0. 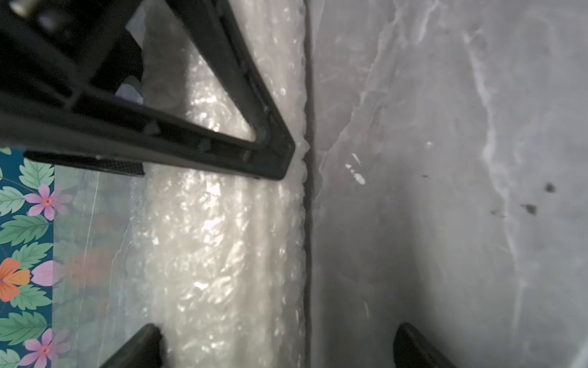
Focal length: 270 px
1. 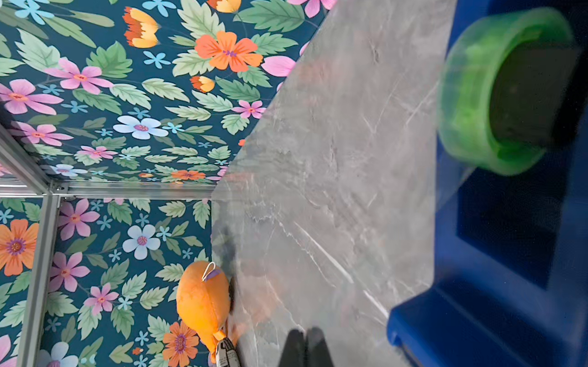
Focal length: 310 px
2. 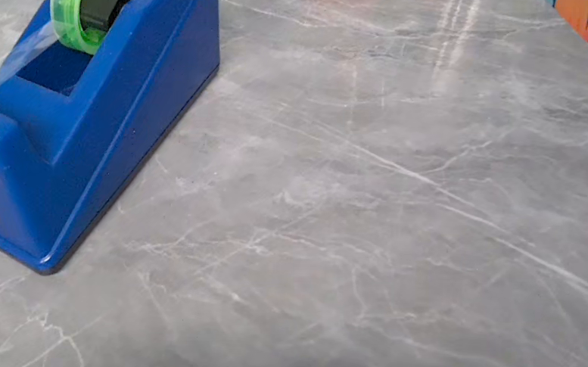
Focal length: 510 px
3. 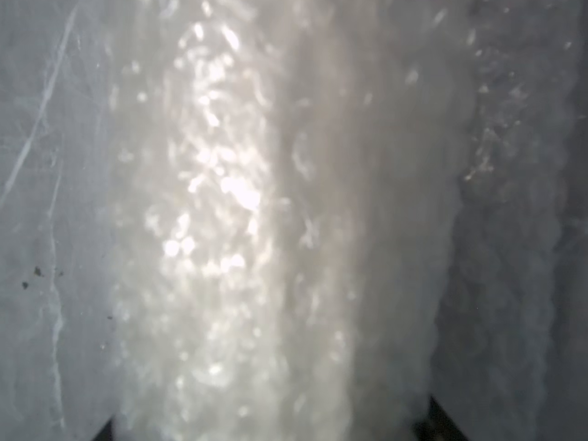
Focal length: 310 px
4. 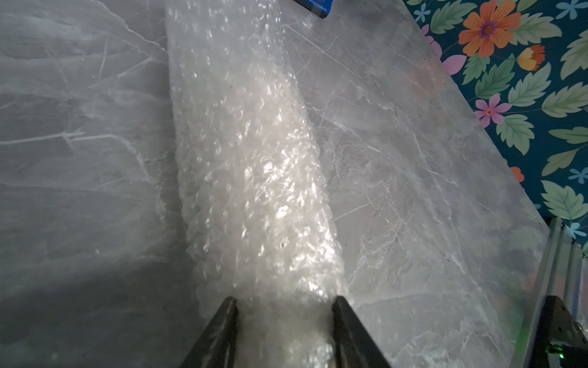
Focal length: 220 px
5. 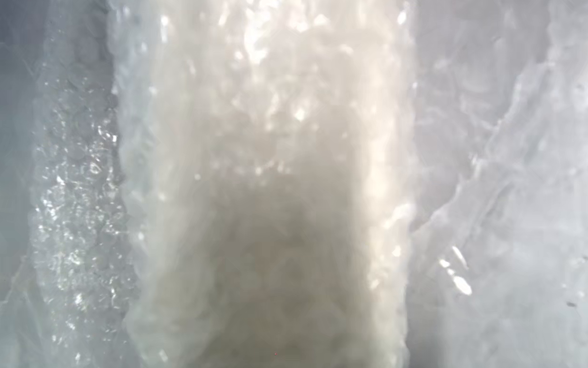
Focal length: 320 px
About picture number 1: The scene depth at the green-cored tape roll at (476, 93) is 8cm.
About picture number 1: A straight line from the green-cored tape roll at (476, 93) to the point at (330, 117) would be 22cm long.
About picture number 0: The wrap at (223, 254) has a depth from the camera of 9cm.
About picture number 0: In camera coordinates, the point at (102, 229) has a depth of 31cm.
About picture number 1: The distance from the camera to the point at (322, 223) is 30cm.
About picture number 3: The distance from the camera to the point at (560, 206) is 11cm.
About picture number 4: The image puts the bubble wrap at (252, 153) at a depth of 10cm.
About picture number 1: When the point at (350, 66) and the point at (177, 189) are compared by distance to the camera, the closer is the point at (350, 66).
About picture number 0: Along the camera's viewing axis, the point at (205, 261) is 9cm out.
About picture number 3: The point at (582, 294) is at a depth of 11cm.
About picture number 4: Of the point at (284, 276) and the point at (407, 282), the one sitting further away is the point at (407, 282).
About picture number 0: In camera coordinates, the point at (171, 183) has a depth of 9cm.
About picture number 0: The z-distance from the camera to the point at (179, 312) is 9cm.
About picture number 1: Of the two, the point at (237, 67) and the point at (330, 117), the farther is the point at (237, 67).
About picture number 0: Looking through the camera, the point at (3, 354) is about 42cm away.
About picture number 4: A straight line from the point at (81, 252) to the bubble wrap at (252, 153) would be 10cm long.
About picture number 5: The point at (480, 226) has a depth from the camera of 9cm.
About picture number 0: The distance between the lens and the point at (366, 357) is 11cm.
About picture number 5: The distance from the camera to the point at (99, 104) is 15cm.
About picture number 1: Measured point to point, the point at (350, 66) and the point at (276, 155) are 18cm apart.
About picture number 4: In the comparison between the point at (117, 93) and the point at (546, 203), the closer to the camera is the point at (117, 93).
